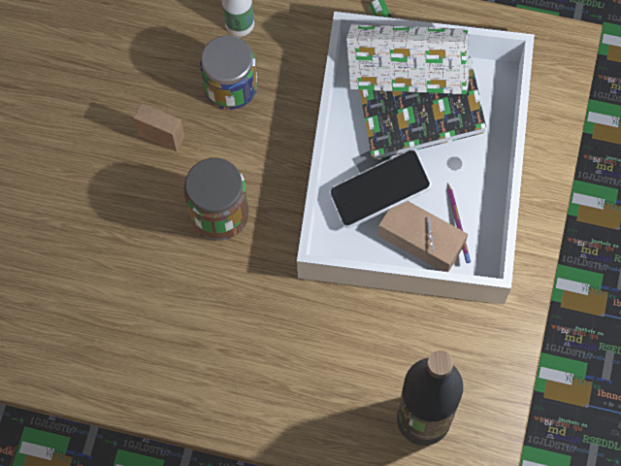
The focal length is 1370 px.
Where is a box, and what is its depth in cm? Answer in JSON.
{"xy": [408, 58], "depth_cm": 197.2}
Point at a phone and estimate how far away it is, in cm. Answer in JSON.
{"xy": [380, 188], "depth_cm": 198.2}
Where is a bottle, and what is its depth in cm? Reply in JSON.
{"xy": [429, 399], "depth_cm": 170.4}
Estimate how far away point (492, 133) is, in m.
2.062
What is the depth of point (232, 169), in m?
1.921
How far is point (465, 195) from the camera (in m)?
2.027
